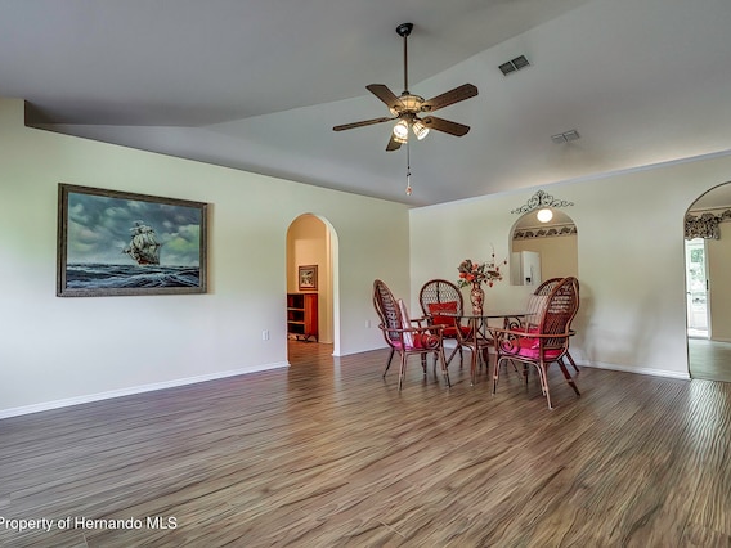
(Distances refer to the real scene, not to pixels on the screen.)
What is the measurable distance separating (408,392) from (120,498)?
8.83 feet

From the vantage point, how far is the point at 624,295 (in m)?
5.13

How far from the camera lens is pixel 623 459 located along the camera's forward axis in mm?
2555

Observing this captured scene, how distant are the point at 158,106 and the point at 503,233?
5035 mm

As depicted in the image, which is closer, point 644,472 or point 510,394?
point 644,472

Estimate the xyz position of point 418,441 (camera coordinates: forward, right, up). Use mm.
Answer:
(2847, 391, -1242)

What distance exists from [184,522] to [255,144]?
4.87 metres

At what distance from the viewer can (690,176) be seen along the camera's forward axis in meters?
4.66

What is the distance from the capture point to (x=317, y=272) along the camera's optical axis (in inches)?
307

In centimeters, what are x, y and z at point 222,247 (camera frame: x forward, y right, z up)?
(487, -185, 34)

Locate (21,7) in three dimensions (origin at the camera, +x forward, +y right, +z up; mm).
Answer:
(2215, -2046, 1585)

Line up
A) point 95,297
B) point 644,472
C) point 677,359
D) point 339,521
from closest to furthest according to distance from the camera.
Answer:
1. point 339,521
2. point 644,472
3. point 95,297
4. point 677,359

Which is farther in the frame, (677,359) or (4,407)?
(677,359)

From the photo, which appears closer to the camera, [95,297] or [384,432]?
[384,432]

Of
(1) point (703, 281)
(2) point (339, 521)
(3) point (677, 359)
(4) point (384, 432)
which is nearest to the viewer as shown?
(2) point (339, 521)

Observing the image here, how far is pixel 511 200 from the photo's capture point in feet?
20.0

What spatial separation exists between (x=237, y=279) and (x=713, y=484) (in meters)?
4.73

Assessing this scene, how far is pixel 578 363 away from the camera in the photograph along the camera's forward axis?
5514 mm

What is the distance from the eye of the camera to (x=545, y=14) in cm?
383

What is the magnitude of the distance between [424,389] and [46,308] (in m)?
3.86

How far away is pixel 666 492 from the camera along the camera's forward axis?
217 centimetres

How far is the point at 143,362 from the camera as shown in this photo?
13.7ft

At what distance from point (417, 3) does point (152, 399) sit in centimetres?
439
